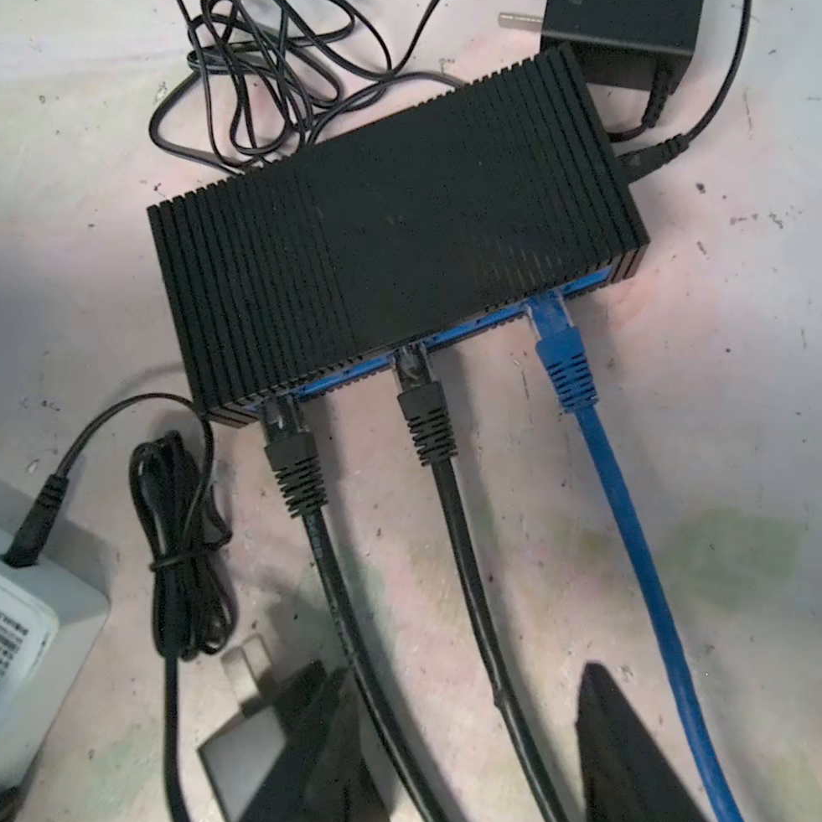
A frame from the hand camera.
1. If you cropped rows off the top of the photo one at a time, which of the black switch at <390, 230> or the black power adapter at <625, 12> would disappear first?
The black power adapter
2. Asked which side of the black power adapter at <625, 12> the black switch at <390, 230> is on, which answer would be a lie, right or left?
Right
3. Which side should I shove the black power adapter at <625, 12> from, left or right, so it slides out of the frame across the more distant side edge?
Right
